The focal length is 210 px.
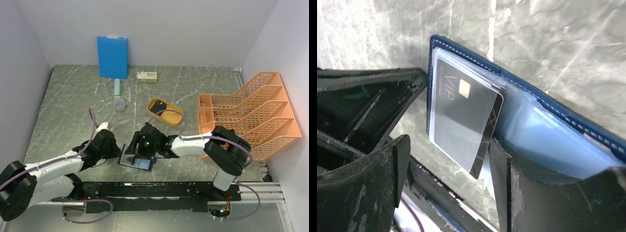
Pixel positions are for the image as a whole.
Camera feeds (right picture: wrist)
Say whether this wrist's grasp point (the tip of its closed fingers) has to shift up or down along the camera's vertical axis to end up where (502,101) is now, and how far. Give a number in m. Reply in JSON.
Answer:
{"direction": "up", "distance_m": 0.026}

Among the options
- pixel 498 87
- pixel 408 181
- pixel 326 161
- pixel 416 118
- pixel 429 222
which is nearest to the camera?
pixel 498 87

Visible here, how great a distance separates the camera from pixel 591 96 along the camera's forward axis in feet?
0.323

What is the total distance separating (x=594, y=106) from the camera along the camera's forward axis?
99 millimetres

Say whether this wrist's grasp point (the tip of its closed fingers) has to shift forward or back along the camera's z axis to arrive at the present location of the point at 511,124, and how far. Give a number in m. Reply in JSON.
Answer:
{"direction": "back", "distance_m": 0.021}

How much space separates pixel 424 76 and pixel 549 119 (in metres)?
0.106

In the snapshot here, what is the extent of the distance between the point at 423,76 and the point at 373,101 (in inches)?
1.73

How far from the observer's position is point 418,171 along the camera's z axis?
0.298 metres

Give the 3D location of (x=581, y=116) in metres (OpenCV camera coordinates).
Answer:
(0.053, 0.000, 0.105)

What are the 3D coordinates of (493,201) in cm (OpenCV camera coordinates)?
(2.0, 7.8, 19.5)

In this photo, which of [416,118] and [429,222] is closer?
[416,118]

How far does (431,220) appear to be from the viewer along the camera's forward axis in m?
0.346

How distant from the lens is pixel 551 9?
0.093 m

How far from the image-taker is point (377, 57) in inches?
9.08

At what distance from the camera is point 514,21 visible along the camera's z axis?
0.107 metres

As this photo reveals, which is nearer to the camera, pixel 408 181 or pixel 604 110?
pixel 604 110

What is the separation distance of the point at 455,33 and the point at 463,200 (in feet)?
0.601

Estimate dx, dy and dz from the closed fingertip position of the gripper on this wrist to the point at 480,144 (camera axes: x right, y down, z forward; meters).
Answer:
(0.022, 0.002, 0.001)

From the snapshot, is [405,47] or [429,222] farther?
[429,222]

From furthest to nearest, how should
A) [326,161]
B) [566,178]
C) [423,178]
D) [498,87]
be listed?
[423,178]
[326,161]
[498,87]
[566,178]

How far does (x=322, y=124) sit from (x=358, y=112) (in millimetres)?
25

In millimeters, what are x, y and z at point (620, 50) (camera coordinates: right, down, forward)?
(57, -25, 84)

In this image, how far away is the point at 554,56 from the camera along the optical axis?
10.1 cm

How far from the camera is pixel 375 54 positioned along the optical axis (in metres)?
0.233

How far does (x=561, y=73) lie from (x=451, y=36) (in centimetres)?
7.6

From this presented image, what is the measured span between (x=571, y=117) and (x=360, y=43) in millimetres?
251

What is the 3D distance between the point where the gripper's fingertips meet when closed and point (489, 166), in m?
0.034
